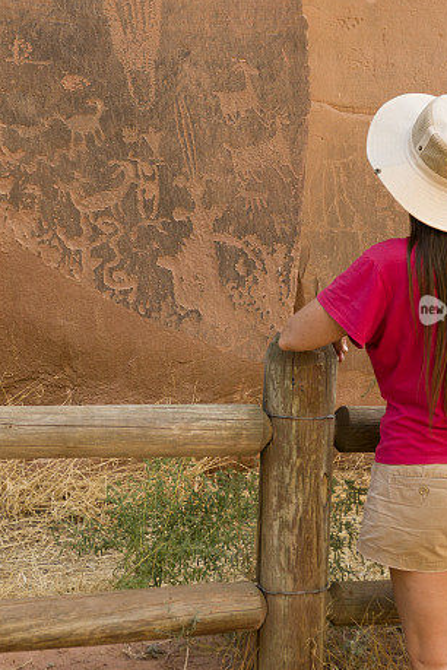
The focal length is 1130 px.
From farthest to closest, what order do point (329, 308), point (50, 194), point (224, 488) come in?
point (50, 194), point (224, 488), point (329, 308)

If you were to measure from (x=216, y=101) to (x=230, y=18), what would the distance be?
0.35 meters

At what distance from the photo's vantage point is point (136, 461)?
4.83 m

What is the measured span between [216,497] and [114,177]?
1887 millimetres

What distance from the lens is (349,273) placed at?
7.54 ft

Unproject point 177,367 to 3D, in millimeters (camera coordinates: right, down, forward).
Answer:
(-193, 135, 4751)

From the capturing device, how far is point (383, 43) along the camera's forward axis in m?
5.49

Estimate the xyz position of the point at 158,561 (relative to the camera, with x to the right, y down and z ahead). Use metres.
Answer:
(-0.17, 0.61, 3.04)

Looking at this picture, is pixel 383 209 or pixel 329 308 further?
pixel 383 209

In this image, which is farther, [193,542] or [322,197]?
[322,197]

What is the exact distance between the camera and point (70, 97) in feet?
14.7

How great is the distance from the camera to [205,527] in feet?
9.91

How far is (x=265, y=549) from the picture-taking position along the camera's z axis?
2.66 meters

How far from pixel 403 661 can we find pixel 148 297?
6.90 feet

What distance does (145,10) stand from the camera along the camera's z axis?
14.9 ft

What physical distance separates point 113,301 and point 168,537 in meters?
1.74

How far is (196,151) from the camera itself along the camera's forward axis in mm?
4603

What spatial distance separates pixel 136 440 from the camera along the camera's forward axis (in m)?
2.55

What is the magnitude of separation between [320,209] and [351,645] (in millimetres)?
2904

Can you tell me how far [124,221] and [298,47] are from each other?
1026 millimetres

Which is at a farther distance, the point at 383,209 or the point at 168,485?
the point at 383,209

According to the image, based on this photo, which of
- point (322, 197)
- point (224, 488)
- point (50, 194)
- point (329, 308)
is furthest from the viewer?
point (322, 197)

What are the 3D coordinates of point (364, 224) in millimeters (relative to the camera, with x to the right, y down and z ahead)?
(683, -538, 5423)
